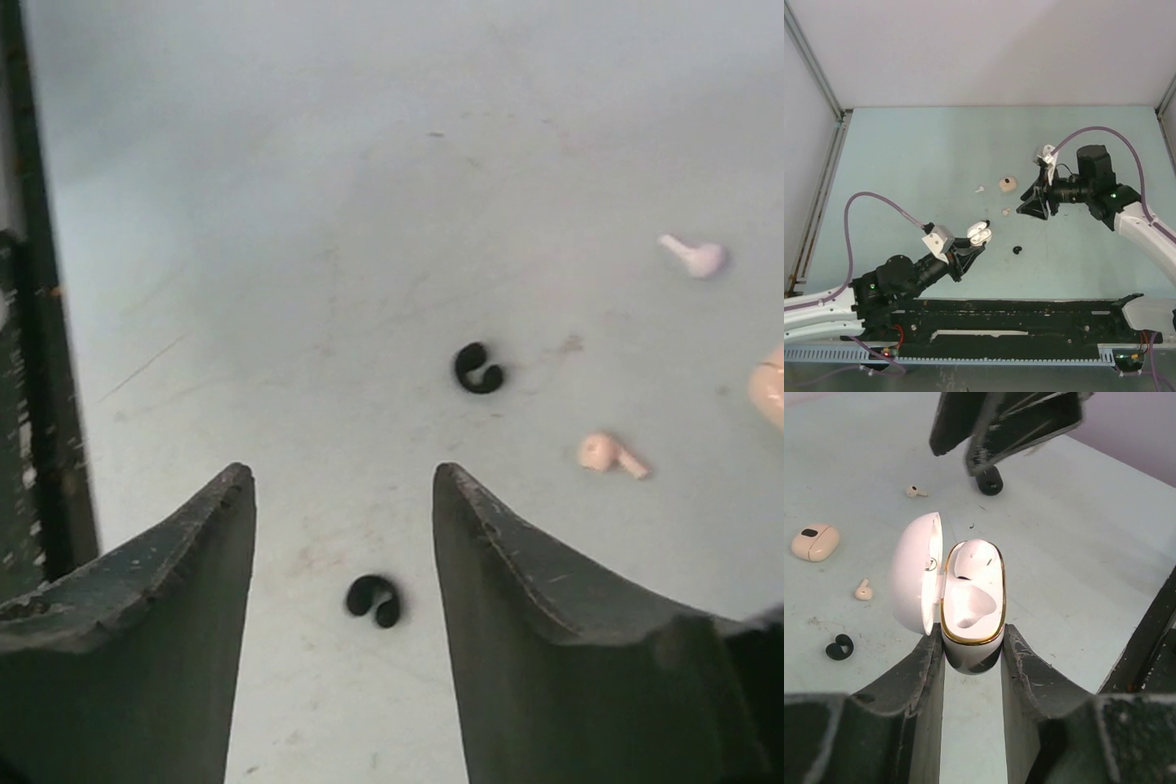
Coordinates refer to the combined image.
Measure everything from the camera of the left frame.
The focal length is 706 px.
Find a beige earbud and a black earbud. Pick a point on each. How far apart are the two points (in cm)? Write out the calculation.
Beige earbud: pixel (609, 454), depth ≈ 32.2 cm
Black earbud: pixel (374, 599), depth ≈ 33.0 cm
Difference in the image plane ≈ 12.8 cm
Depth difference = 33.0 − 32.2 = 0.8 cm
Straight-line distance = √(difference in the image plane² + depth difference²) = √(12.8² + 0.8²) = 12.8 cm
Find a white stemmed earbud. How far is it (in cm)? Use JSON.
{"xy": [696, 253], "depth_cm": 34.1}
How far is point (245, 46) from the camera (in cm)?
47.1
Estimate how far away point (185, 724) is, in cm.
8.5
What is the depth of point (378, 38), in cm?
44.6
